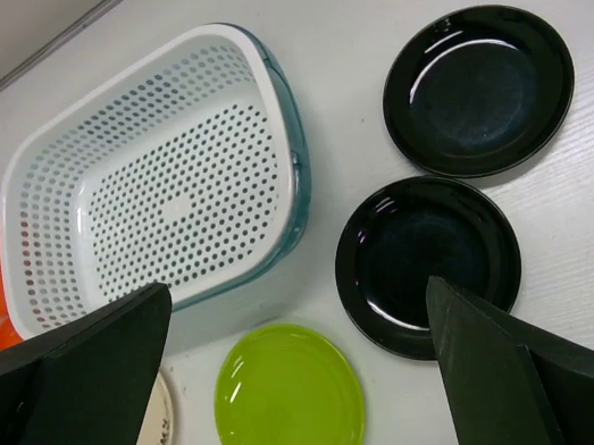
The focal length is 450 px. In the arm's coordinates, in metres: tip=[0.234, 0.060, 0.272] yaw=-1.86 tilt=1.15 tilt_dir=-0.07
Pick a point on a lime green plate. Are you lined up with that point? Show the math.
Lime green plate: pixel (290, 399)
Going straight down, the gripper lands at: (441, 315)
Gap right in the picture ≈ -0.138 m
Gap up in the picture ≈ -0.071 m
Picture right, in the arm's axes = (cos(yaw), sin(yaw)) = (cos(-1.86), sin(-1.86)) = (-0.285, -0.958)
Picture up, in the arm's axes = (-sin(yaw), cos(yaw)) = (0.958, -0.285)
Move = gap right * picture right + gap up * picture up = -0.138 * (-0.285, -0.958) + (-0.071) * (0.958, -0.285) = (-0.029, 0.152) m
Goal = tip + move = (0.234, 0.060) + (-0.029, 0.152) = (0.205, 0.212) m
Length of the move = sqrt((-0.029)^2 + 0.152^2) = 0.155 m
Lined up (within 0.02 m)? 0.155 >= 0.02, so no
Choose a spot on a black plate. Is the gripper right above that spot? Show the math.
Black plate: pixel (478, 90)
Going straight down, the gripper lands at: (441, 315)
Gap right in the picture ≈ 0.047 m
Gap up in the picture ≈ 0.185 m
Picture right, in the arm's axes = (cos(yaw), sin(yaw)) = (cos(-1.86), sin(-1.86)) = (-0.285, -0.958)
Picture up, in the arm's axes = (-sin(yaw), cos(yaw)) = (0.958, -0.285)
Move = gap right * picture right + gap up * picture up = 0.047 * (-0.285, -0.958) + 0.185 * (0.958, -0.285) = (0.164, -0.098) m
Goal = tip + move = (0.234, 0.060) + (0.164, -0.098) = (0.398, -0.038) m
Length of the move = sqrt(0.164^2 + (-0.098)^2) = 0.191 m
Lined up (within 0.02 m)? 0.191 >= 0.02, so no
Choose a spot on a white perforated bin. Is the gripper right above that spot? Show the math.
White perforated bin: pixel (168, 178)
Going straight down, the gripper lands at: (441, 315)
Gap right in the picture ≈ -0.289 m
Gap up in the picture ≈ 0.160 m
Picture right, in the arm's axes = (cos(yaw), sin(yaw)) = (cos(-1.86), sin(-1.86)) = (-0.285, -0.958)
Picture up, in the arm's axes = (-sin(yaw), cos(yaw)) = (0.958, -0.285)
Move = gap right * picture right + gap up * picture up = -0.289 * (-0.285, -0.958) + 0.160 * (0.958, -0.285) = (0.236, 0.231) m
Goal = tip + move = (0.234, 0.060) + (0.236, 0.231) = (0.470, 0.291) m
Length of the move = sqrt(0.236^2 + 0.231^2) = 0.330 m
Lined up (within 0.02 m)? 0.330 >= 0.02, so no
